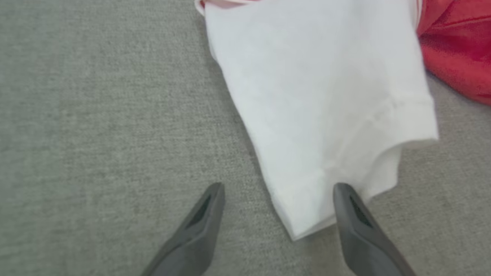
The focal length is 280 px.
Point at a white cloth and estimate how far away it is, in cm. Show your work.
Location: (317, 53)
Edge pixels: (243, 120), (424, 75)
Apparent size = sqrt((424 - 243)**2 + (120 - 75)**2) = 187 px
Actual size ~ 6.4 cm
Depth = focal length * actual size / apparent size = 280 * 6.4 / 187 = 9.6 cm
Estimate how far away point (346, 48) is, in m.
0.095
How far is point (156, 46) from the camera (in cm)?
12.4
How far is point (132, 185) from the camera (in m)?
0.090
